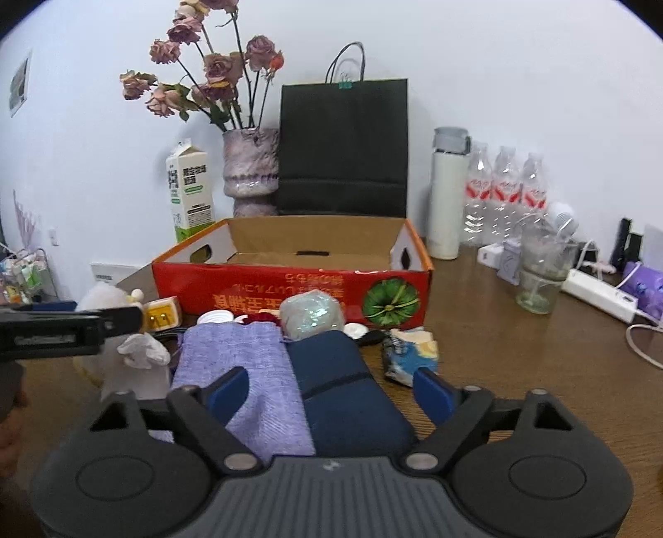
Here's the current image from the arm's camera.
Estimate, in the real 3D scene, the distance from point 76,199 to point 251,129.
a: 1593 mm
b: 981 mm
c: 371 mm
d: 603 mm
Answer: b
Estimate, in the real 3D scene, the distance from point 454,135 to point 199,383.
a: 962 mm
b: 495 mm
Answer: b
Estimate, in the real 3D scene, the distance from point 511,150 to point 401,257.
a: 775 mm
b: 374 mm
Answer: b
